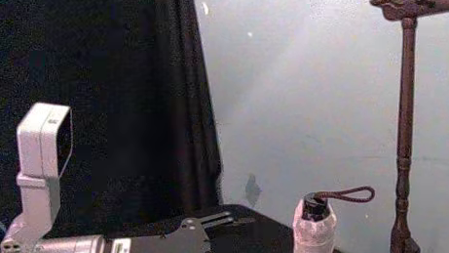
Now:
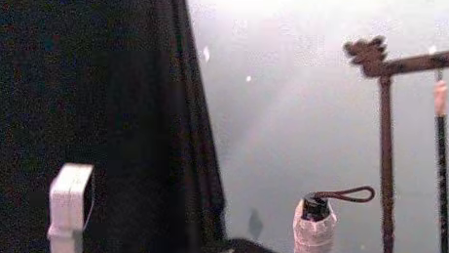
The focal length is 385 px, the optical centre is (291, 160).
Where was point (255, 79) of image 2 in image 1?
[258, 34]
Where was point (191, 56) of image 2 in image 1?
[189, 9]
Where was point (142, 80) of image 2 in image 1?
[136, 34]
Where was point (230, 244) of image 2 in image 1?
[225, 209]
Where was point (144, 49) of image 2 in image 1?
[138, 0]
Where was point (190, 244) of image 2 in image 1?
[184, 209]
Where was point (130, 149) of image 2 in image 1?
[123, 108]
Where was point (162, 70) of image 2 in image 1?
[157, 24]
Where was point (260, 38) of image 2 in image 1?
out of view
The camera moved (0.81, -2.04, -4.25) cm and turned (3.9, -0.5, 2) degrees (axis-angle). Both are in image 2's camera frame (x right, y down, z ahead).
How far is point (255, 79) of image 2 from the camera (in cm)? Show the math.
Same point in image 1: (258, 34)
Lens distortion: small
Without the rotation = (258, 34) rotated by (-3.9, 0.5, -2) degrees = (258, 64)
Disparity in y = 64 - 79 = -15 px
Pixels from centre = 64 - 160 = -96 px
Depth = (focal length * move down - pixels from centre * move ahead) / disparity = (385 * (-2.04) - (-96) * (-4.25)) / (-15) = (-785.4 - 408) / (-15) = -1193.4 / (-15) = 79.6 cm
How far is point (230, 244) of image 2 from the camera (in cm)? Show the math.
Same point in image 1: (225, 209)
Lens distortion: small
Without the rotation = (225, 209) rotated by (-3.9, 0.5, -2) degrees = (230, 238)
Disparity in y = 238 - 244 = -6 px, too small to triangulate
Estimated depth ~ 91.2 cm
